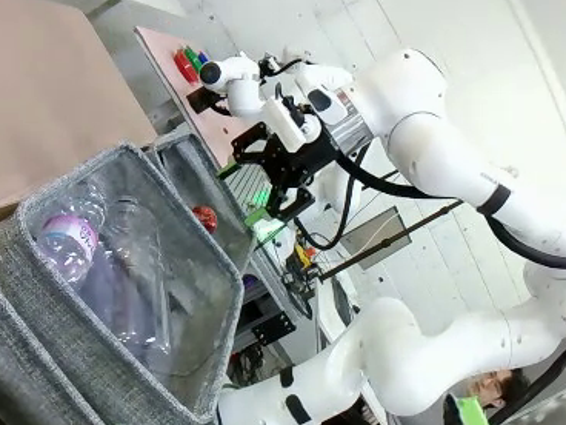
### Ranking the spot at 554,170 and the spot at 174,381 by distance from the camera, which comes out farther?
the spot at 554,170

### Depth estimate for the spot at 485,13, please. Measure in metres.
~3.23 m

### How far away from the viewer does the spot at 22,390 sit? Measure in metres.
~0.31 m

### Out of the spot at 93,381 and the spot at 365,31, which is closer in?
the spot at 93,381

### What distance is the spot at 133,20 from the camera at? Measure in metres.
~3.29 m

